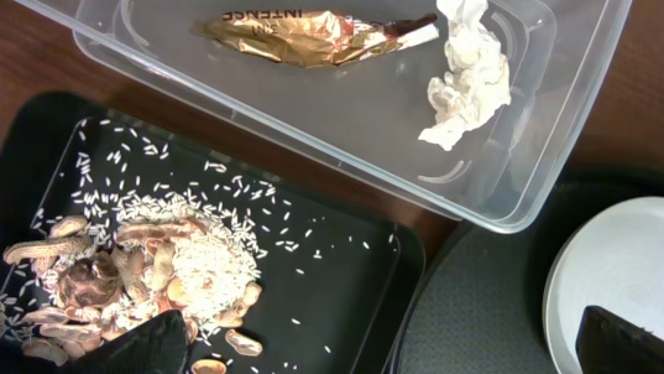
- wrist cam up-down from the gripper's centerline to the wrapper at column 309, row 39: 4 cm up
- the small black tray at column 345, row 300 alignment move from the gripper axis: 3 cm to the left, 14 cm down
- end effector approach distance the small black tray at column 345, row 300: 17 cm
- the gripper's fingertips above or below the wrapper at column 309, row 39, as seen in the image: Below
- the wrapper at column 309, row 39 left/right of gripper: Left
